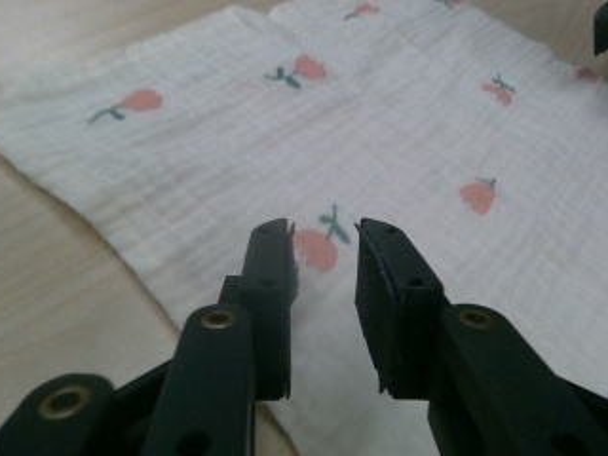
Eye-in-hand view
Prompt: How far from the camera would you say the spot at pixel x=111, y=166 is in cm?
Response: 15.0

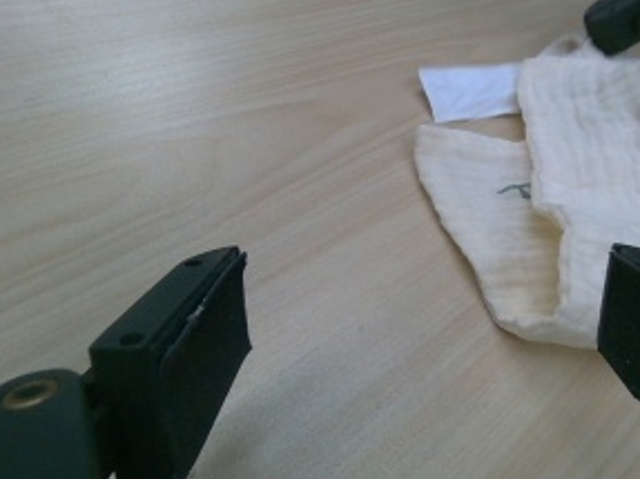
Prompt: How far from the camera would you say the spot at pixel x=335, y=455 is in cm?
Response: 13.0

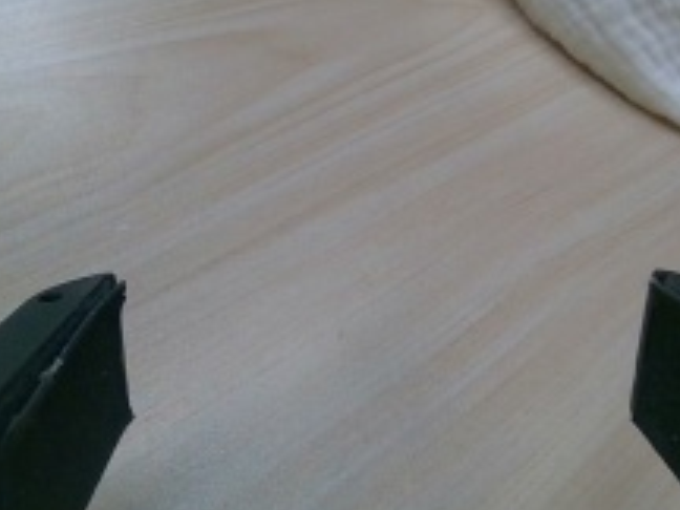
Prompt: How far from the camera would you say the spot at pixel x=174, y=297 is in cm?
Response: 15.1

